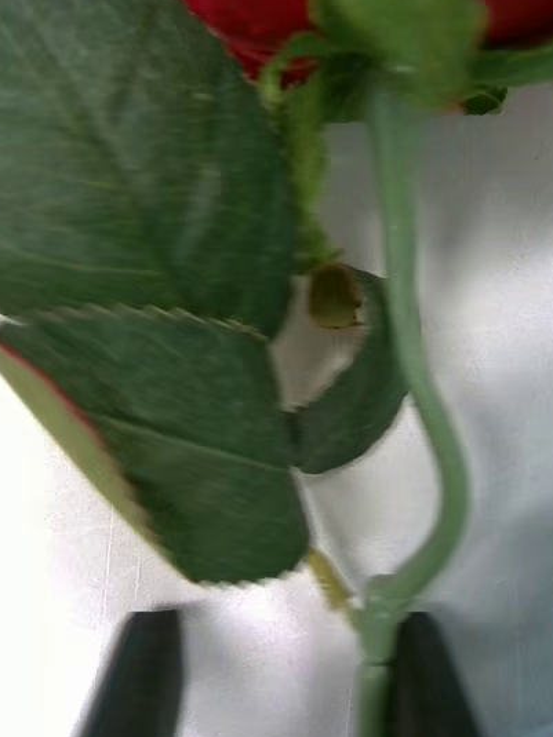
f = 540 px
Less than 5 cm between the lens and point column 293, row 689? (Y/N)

N.

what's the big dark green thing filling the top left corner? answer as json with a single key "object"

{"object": "leaf"}

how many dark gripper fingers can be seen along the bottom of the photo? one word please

two

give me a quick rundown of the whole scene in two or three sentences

a red flower with a curved green stem and dark green leaves is lying on a pale, shiny, metallic-looking surface. only the bottom of the bloom shows at the top of the view. two dark, blurry gripper fingers poke in from the bottom edge, with the stem running down by the right one.

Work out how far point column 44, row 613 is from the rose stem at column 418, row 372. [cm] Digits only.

8.5

